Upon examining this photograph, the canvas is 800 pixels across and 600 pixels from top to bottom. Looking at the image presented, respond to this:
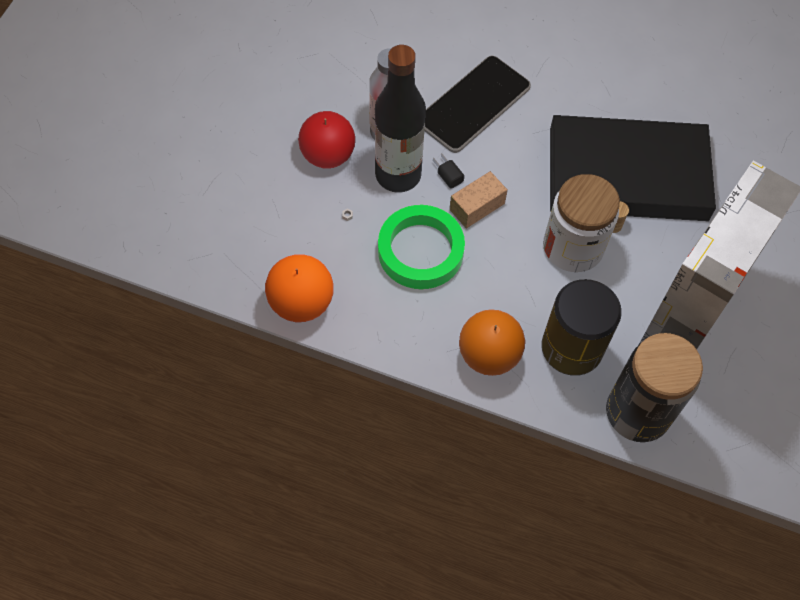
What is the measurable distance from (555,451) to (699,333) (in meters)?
0.885

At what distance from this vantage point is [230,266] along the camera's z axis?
1.279 metres

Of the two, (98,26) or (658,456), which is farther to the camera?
(98,26)

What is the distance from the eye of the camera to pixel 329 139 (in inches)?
50.82

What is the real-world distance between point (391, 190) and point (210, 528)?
0.870 metres

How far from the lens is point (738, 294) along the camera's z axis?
127.4cm

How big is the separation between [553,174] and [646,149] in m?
0.127

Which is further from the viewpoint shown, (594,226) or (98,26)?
(98,26)

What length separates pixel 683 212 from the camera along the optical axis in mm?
1304

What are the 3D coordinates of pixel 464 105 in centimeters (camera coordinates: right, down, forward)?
(8.6, -25.9, 138.5)

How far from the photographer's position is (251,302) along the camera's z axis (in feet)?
4.125

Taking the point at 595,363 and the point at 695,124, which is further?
the point at 695,124

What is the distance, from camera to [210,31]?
1444mm

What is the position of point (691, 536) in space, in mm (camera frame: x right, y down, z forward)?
(537, 435, 1915)

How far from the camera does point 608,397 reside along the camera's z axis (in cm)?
119.6

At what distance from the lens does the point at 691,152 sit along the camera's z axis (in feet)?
4.354

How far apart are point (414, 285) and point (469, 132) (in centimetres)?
23.9
